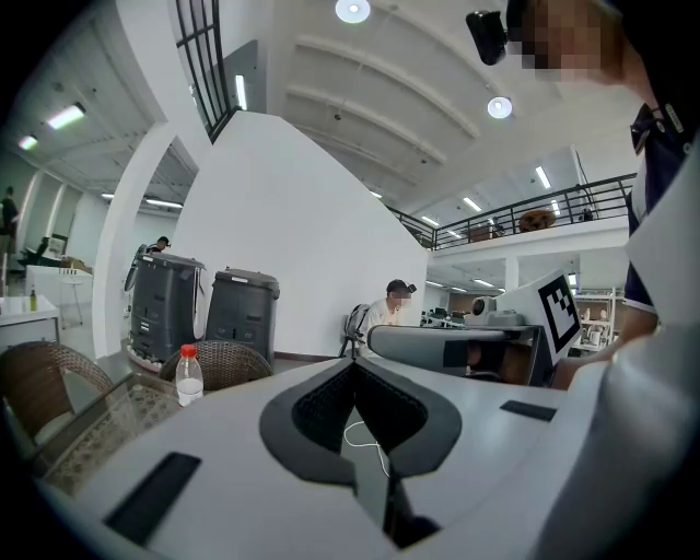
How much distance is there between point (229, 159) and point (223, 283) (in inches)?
71.35

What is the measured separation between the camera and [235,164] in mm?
1647

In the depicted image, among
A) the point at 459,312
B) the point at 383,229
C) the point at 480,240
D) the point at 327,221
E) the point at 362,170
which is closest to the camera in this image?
the point at 327,221

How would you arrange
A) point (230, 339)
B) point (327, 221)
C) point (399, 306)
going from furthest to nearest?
point (327, 221) → point (399, 306) → point (230, 339)

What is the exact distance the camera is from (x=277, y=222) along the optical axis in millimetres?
1864

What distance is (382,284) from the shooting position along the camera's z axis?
2449 mm

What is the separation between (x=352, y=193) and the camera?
7.443 feet

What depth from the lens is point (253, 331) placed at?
117.2 centimetres

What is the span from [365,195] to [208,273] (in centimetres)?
233.3

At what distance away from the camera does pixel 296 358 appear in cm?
189.9

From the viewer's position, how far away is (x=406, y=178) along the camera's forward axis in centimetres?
572.8

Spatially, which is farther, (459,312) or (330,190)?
(459,312)

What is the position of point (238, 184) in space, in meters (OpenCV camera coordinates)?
(-1.393, -1.198, 1.676)

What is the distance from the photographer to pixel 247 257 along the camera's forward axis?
5.671 feet

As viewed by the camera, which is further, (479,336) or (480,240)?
(480,240)

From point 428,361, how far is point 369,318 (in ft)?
4.521

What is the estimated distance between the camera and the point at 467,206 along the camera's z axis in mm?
5668

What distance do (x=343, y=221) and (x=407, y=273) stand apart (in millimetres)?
1324

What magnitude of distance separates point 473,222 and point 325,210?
14.228 ft

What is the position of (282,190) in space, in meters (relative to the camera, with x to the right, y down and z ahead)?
(-0.863, -1.139, 1.886)

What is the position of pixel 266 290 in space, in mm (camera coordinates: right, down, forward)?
(-672, 87, 1243)

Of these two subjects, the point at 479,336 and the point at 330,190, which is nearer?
the point at 479,336

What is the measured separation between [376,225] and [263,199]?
63.64 inches
